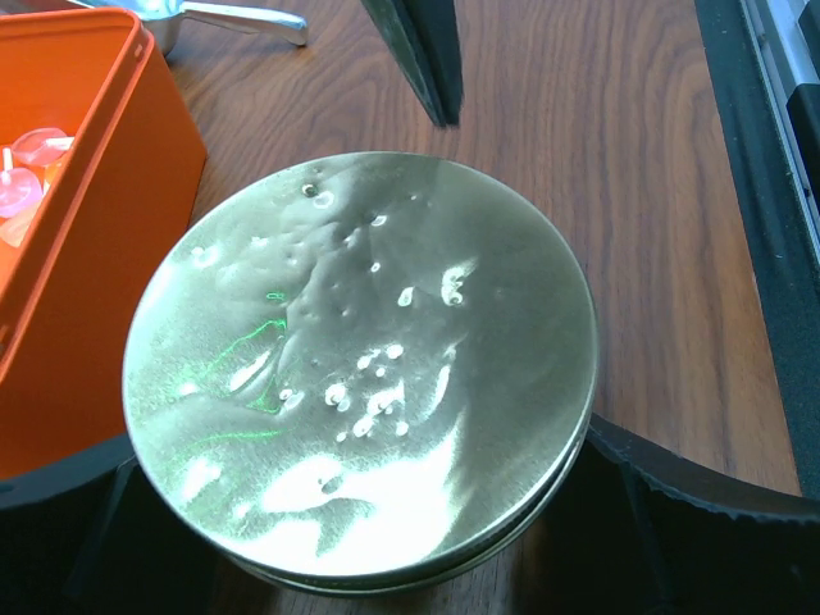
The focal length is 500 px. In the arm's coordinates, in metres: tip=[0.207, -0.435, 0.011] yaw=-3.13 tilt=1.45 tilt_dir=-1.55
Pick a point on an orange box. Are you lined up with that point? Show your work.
Orange box: at (86, 73)
Going straight down, the gripper lands at: (390, 394)
Offset right in the image ≈ -0.132 m
Offset up in the image ≈ 0.145 m
Image right, in the arm's axes = (cos(yaw), sin(yaw)) = (cos(-3.13), sin(-3.13)) = (-1.000, -0.012)
Image up, in the arm's axes = (-sin(yaw), cos(yaw)) = (0.012, -1.000)
Move = offset right * image right + offset up * image up = -0.132 * (-1.000, -0.012) + 0.145 * (0.012, -1.000) = (0.134, -0.143) m
Target = tip + move = (0.207, -0.435) + (0.134, -0.143) = (0.341, -0.578) m
Length of the move = sqrt(0.134^2 + (-0.143)^2) = 0.196 m
Lined up (within 0.02 m)? 0.196 >= 0.02, so no
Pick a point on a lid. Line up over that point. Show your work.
Lid: at (363, 349)
Going straight down, the gripper lands at: (390, 394)
Offset right in the image ≈ 0.006 m, after correcting for the viewing angle (in raw pixels, the point is left of the landing spot)
Offset up in the image ≈ -0.023 m, after correcting for the viewing angle (in raw pixels, the point is above the landing spot)
Image right, in the arm's axes = (cos(yaw), sin(yaw)) = (cos(-3.13), sin(-3.13)) = (-1.000, -0.012)
Image up, in the arm's axes = (-sin(yaw), cos(yaw)) = (0.012, -1.000)
Move = offset right * image right + offset up * image up = 0.006 * (-1.000, -0.012) + (-0.023) * (0.012, -1.000) = (-0.006, 0.023) m
Target = tip + move = (0.207, -0.435) + (-0.006, 0.023) = (0.201, -0.412) m
Length of the move = sqrt((-0.006)^2 + 0.023^2) = 0.024 m
Lined up before moving (within 0.02 m)? 0.024 >= 0.02, so no
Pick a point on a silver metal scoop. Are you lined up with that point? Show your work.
Silver metal scoop: at (295, 31)
Going straight down, the gripper lands at: (390, 394)
Offset right in the image ≈ -0.058 m
Offset up in the image ≈ 0.225 m
Image right, in the arm's axes = (cos(yaw), sin(yaw)) = (cos(-3.13), sin(-3.13)) = (-1.000, -0.012)
Image up, in the arm's axes = (-sin(yaw), cos(yaw)) = (0.012, -1.000)
Move = offset right * image right + offset up * image up = -0.058 * (-1.000, -0.012) + 0.225 * (0.012, -1.000) = (0.061, -0.224) m
Target = tip + move = (0.207, -0.435) + (0.061, -0.224) = (0.268, -0.659) m
Length of the move = sqrt(0.061^2 + (-0.224)^2) = 0.232 m
Lined up (within 0.02 m)? 0.232 >= 0.02, so no
